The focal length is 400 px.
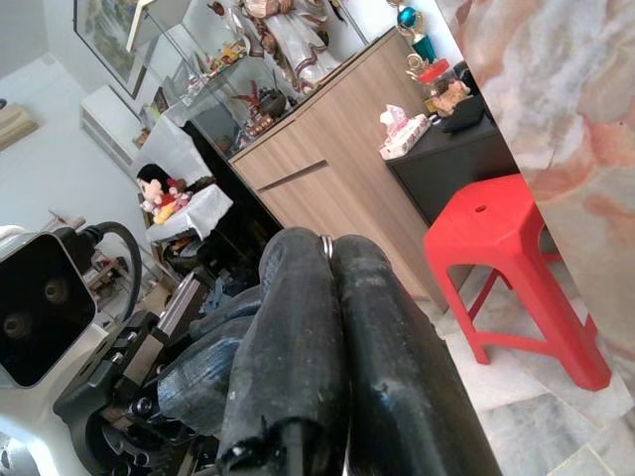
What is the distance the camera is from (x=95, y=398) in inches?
4.98

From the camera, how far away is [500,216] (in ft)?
2.576

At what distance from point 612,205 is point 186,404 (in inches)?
12.47

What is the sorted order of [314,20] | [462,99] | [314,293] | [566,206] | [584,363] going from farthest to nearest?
[314,20]
[462,99]
[584,363]
[566,206]
[314,293]

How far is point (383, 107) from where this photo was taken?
3.561 ft

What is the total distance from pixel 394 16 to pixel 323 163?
476 millimetres

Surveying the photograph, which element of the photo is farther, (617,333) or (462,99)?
(462,99)

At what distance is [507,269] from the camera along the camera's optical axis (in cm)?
76.8

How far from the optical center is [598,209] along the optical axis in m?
0.299

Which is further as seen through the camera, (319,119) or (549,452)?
(319,119)

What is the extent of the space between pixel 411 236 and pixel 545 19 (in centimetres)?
87.8

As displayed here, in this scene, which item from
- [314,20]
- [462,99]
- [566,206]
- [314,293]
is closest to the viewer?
[314,293]

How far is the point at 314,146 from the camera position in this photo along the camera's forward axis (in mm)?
1052

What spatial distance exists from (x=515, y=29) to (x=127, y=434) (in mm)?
309

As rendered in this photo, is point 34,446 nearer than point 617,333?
Yes

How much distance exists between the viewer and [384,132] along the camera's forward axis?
3.559 feet

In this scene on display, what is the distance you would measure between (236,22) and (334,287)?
5.068 ft

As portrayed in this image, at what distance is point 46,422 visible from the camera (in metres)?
0.138

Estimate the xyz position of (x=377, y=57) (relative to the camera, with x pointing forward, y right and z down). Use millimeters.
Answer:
(1084, 168, -482)

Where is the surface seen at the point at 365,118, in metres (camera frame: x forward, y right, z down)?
(1.071, 0.134, -0.310)

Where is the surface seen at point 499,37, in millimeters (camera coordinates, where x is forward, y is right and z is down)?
(273, 126, -135)

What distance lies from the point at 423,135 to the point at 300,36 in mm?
567

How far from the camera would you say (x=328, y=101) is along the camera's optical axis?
1.044m
